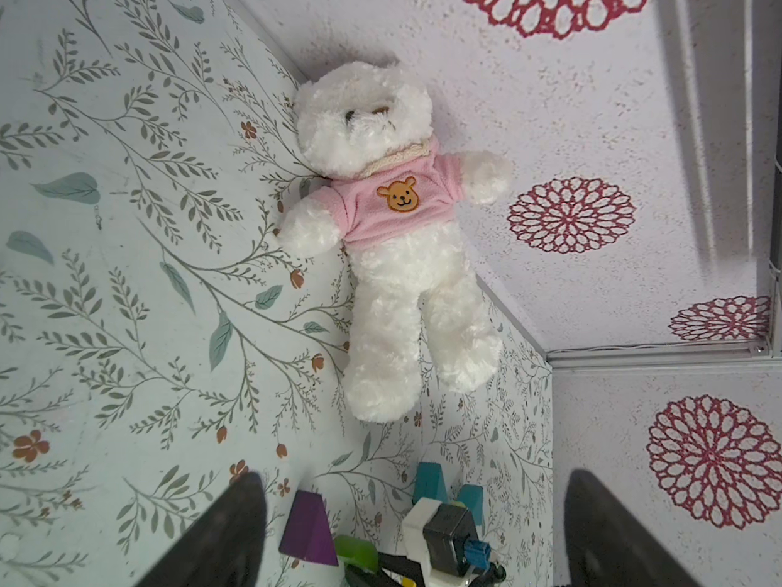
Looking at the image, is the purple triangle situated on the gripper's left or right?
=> Left
